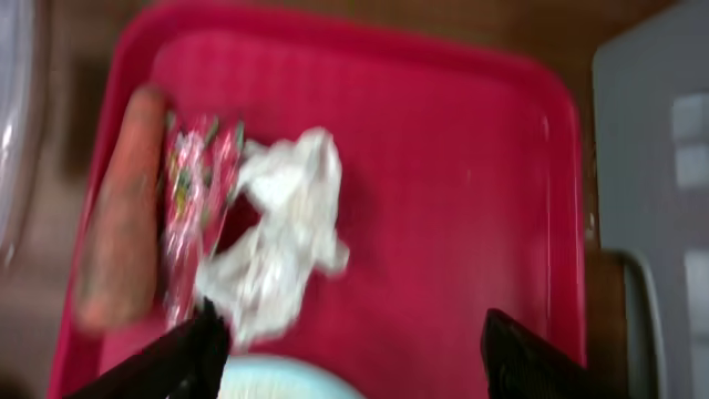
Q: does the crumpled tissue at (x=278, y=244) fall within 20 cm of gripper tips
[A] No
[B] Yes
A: B
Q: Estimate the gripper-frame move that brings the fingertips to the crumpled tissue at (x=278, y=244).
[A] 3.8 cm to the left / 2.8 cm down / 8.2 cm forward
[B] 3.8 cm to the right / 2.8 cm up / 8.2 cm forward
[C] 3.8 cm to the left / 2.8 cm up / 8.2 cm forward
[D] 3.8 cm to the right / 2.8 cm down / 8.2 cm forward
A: A
